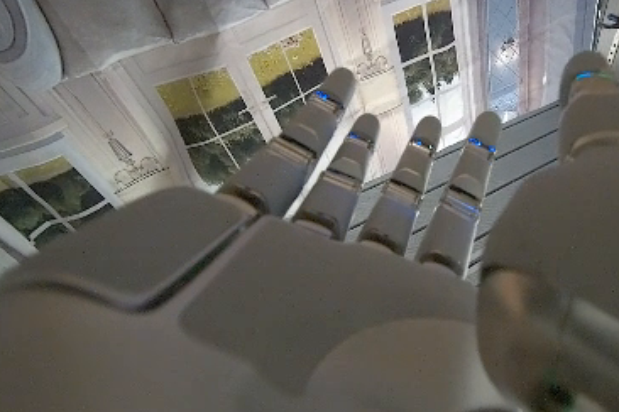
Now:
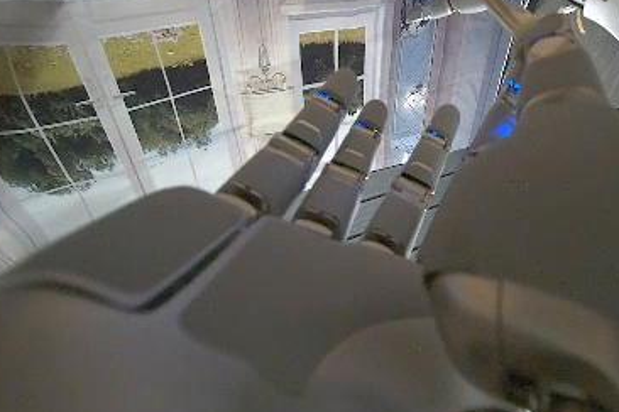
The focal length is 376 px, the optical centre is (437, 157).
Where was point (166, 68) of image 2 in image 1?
[294, 71]
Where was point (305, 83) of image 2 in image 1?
[403, 61]
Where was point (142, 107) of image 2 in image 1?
[283, 107]
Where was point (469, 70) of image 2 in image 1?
[559, 12]
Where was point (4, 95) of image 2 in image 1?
[194, 115]
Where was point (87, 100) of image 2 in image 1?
[245, 108]
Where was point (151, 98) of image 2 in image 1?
[287, 98]
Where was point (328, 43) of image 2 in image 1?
[418, 17]
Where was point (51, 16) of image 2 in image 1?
[213, 46]
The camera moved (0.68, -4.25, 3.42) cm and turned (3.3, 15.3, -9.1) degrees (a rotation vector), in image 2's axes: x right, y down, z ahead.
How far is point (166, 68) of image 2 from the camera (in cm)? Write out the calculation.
Match in image 1: (294, 71)
Lens distortion: small, but non-square pixels can throw off triangulation
Depth ≈ 69.7 cm
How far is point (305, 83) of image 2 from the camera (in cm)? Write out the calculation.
Match in image 1: (403, 61)
Lens distortion: small, but non-square pixels can throw off triangulation
Depth ≈ 89.4 cm
